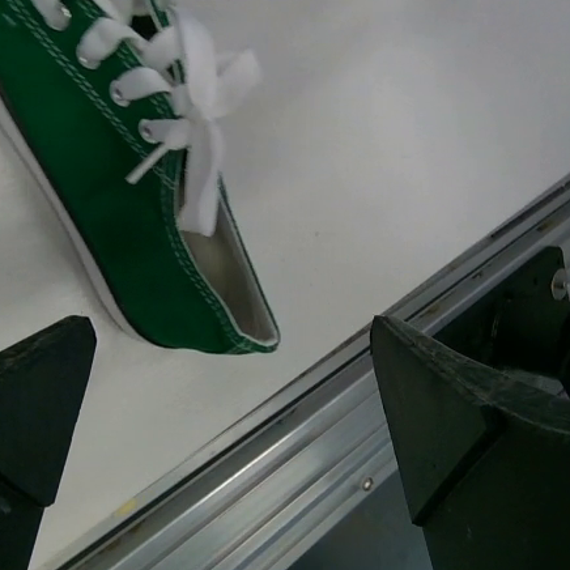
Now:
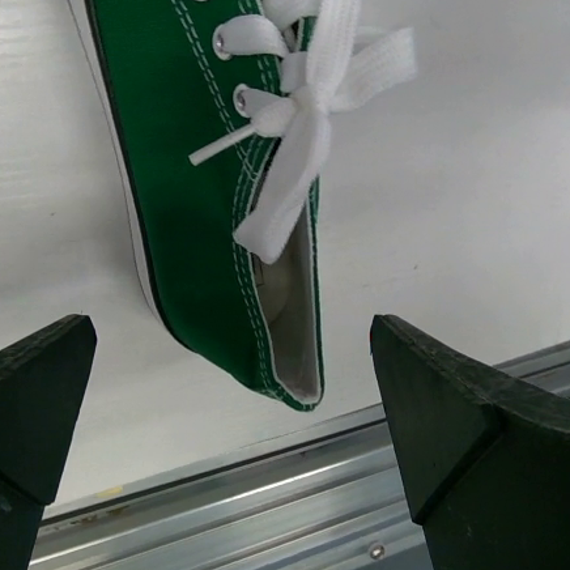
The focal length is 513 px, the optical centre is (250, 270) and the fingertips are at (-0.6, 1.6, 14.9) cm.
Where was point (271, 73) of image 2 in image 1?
[164, 105]
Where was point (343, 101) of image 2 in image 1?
[221, 109]
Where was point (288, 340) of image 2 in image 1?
[239, 303]
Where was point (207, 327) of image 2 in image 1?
[173, 318]
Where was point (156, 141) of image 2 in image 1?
[86, 183]
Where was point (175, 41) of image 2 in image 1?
[80, 103]
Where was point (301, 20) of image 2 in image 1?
[173, 63]
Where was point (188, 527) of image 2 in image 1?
[199, 520]
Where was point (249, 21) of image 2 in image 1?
[135, 73]
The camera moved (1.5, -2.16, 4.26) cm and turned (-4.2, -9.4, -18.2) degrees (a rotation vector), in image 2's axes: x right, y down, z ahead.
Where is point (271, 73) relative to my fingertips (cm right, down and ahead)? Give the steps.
In image 1: (164, 105)
Lens distortion: small
Without the rotation = (164, 105) rotated by (4.2, 9.4, 18.2) degrees = (309, 58)
Parallax in x = 309 - 271 = 38 px
Pixels from centre = 309 - 250 = 59 px
Depth = (focal length × move right - pixels from centre × move ahead) / parallax = (513 × 1.5 - 59 × 4.26) / 38 = (769.5 - 251.34) / 38 = 518.16 / 38 = 13.6 cm
Right of the camera = (x - centre x) × depth / focal length = (271 - 250) × 13.6 / 513 = 0.6 cm
Down from the camera = (y - centre y) × depth / focal length = (73 - 270) × 13.6 / 513 = -5.2 cm
Offset = (right, down, depth) - fingertips = (0.6, -5.2, 13.6) - (-0.6, 1.6, 14.9) = (1.2, -6.8, -1.3) cm
Between the fingers? no
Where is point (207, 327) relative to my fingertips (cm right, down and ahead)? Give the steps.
In image 1: (173, 318)
Lens distortion: small
Without the rotation = (173, 318) rotated by (4.2, 9.4, 18.2) degrees = (251, 268)
Parallax in y = 268 - 327 = -59 px
Pixels from centre = 268 - 270 = -2 px
Depth = (focal length × move down - pixels from centre × move ahead) / parallax = (513 × (-2.16) - (-2) × 4.26) / (-59) = (-1108.08 - (-8.52)) / (-59) = -1099.56 / (-59) = 18.6 cm
Right of the camera = (x - centre x) × depth / focal length = (207 - 250) × 18.6 / 513 = -1.6 cm
Down from the camera = (y - centre y) × depth / focal length = (327 - 270) × 18.6 / 513 = 2.1 cm
Offset = (right, down, depth) - fingertips = (-1.6, 2.1, 18.6) - (-0.6, 1.6, 14.9) = (-1.0, 0.5, 3.7) cm
Between the fingers? no
